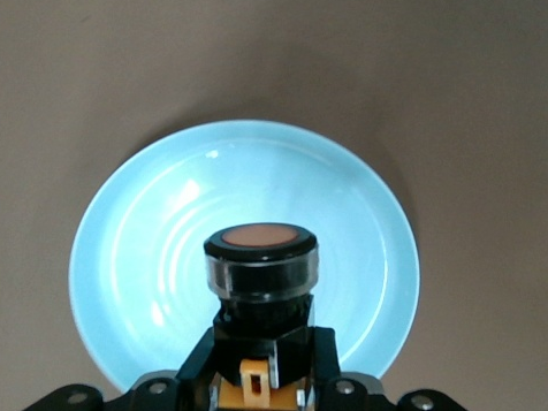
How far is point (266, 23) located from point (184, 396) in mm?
172

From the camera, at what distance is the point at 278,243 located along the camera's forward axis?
138mm

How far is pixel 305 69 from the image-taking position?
224 mm

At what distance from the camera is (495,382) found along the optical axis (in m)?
0.284

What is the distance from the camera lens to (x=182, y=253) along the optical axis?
0.246m

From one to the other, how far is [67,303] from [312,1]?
0.692 ft

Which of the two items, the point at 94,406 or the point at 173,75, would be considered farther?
the point at 173,75

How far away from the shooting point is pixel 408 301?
0.246 meters

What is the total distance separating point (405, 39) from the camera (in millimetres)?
220

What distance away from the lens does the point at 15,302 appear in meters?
0.258

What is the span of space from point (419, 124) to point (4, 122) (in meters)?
0.213

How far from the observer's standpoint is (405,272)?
0.243 meters

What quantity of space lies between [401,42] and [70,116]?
0.171 metres

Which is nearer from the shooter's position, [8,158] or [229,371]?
[229,371]

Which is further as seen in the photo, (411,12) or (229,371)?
(411,12)

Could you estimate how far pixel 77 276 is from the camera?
23.7cm

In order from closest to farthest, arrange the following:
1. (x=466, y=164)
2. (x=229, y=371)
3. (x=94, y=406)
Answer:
1. (x=94, y=406)
2. (x=229, y=371)
3. (x=466, y=164)

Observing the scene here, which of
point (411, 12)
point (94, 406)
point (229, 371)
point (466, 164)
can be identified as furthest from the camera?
point (466, 164)

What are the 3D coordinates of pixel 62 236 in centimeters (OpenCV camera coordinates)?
(-11.4, 1.7, 24.7)

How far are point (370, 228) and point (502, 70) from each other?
0.108 metres

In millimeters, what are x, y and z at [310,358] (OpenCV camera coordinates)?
(11, 47, 138)

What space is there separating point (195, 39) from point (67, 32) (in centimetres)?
6.1

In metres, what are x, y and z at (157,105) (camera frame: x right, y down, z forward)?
(-0.059, -0.051, 0.227)
